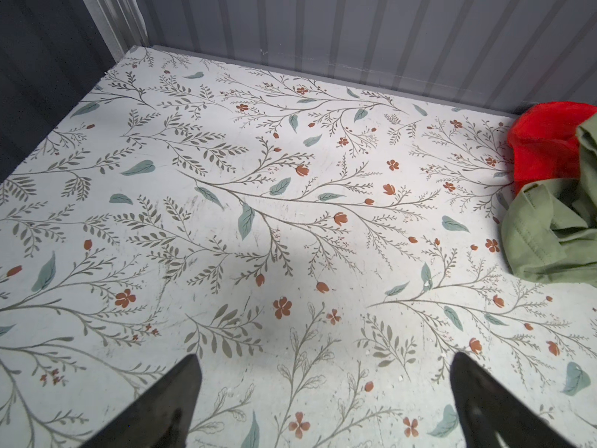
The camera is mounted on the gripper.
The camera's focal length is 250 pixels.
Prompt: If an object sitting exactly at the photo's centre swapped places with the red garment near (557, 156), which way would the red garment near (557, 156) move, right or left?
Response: Left

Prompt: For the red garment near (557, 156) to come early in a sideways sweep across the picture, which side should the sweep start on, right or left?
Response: Right

